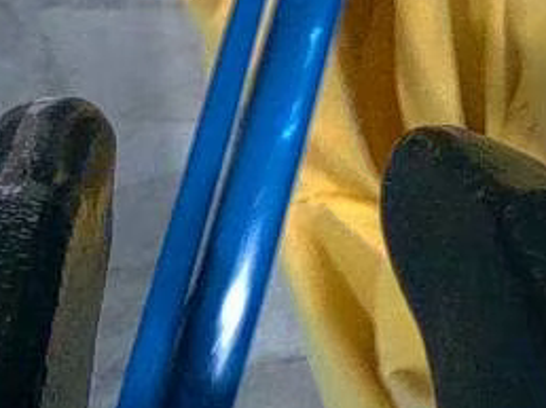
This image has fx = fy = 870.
The camera's distance to pixel <225, 220> is greater than its distance to pixel <502, 227> by 1.2 inches.
Pixel <225, 220> and pixel <502, 227> are 1.5 inches apart.
Pixel <422, 153> is more remote from the camera than pixel <22, 204> by 1.0 inches.
Pixel <424, 182> is at a depth of 3.8 inches.
